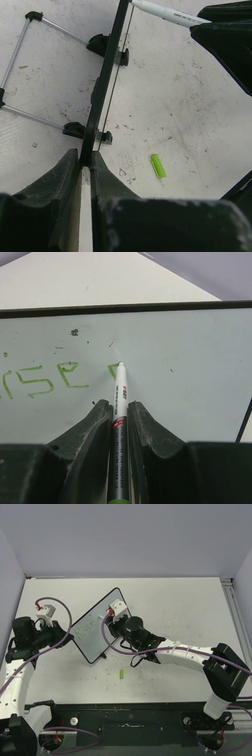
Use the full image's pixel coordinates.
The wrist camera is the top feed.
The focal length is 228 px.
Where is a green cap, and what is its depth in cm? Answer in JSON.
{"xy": [157, 166], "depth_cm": 38.3}
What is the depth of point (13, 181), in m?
0.284
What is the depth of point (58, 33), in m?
0.348
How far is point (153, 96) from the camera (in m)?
0.412
